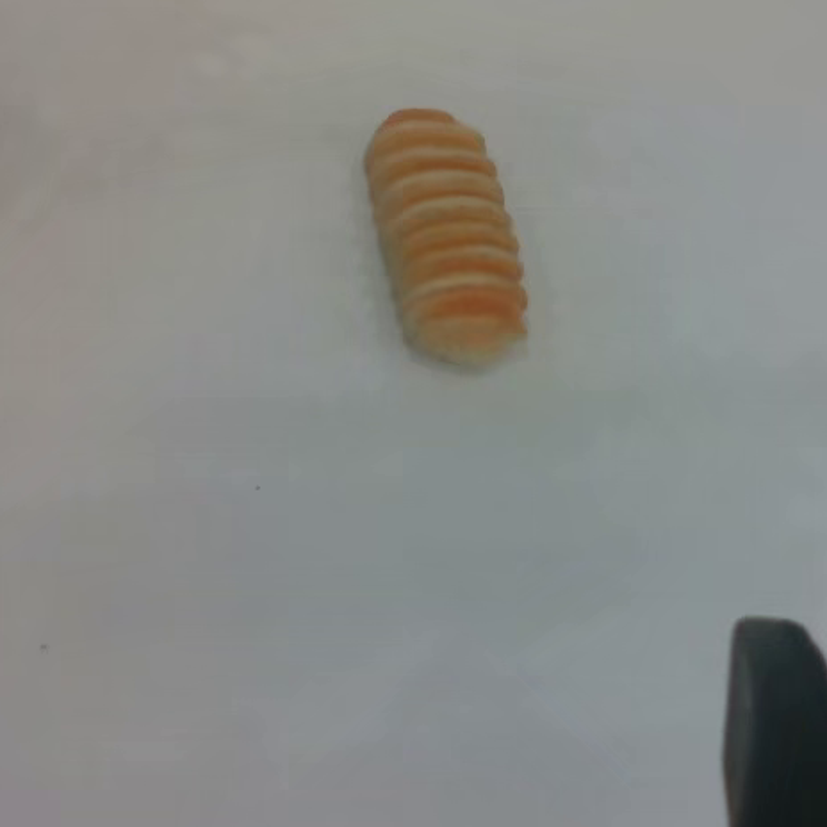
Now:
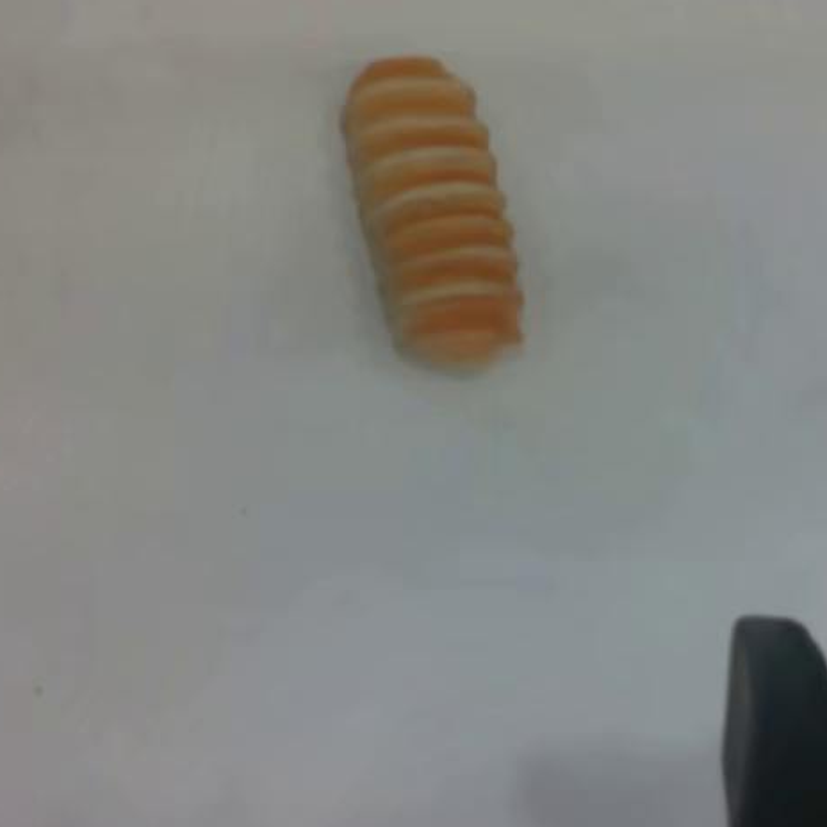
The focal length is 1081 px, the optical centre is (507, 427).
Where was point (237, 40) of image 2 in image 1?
[275, 110]
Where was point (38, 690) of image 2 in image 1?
[44, 651]
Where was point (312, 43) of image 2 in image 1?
[341, 112]
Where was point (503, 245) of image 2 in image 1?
[508, 251]
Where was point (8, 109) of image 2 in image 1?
[69, 164]
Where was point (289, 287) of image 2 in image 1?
[311, 301]
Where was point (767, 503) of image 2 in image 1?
[771, 486]
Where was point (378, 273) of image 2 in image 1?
[392, 280]
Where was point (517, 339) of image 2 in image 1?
[523, 334]
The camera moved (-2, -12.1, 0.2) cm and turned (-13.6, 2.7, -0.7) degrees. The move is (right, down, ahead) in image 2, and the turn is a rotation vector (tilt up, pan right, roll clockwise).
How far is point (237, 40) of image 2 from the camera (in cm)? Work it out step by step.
In image 1: (275, 110)
Lens distortion: small
Corrected for the turn = (275, 110) rotated by (13.6, -2.7, 0.7) degrees = (199, -206)
Disparity in y = -206 − 40 = -246 px
Pixels from centre = -206 − 427 = -633 px
Depth = (focal length × move down − pixels from centre × move ahead) / disparity = (1081 × (-12.1) − (-633) × 0.2) / (-246) = (-13080.1 − (-126.6)) / (-246) = -12953.5 / (-246) = 52.7 cm
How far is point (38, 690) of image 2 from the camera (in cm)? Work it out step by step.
In image 1: (44, 651)
Lens distortion: small
Corrected for the turn = (44, 651) rotated by (13.6, -2.7, 0.7) degrees = (-9, 387)
Disparity in y = 387 − 690 = -303 px
Pixels from centre = 387 − 427 = -40 px
Depth = (focal length × move down − pixels from centre × move ahead) / disparity = (1081 × (-12.1) − (-40) × 0.2) / (-303) = (-13080.1 − (-8)) / (-303) = -13072.1 / (-303) = 43.1 cm
